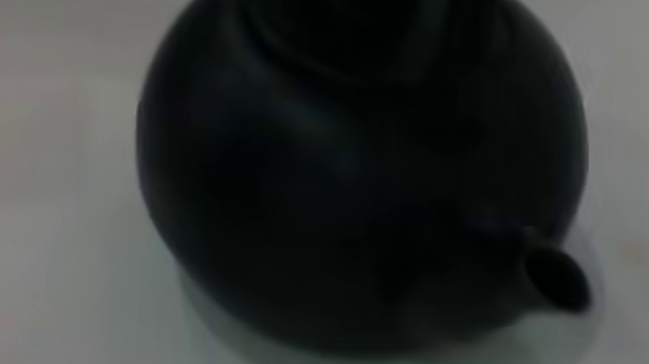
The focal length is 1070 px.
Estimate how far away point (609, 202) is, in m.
0.385
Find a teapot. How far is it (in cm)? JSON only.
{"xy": [356, 174], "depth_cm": 25.9}
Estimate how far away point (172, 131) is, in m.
0.284
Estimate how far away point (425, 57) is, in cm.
26.0
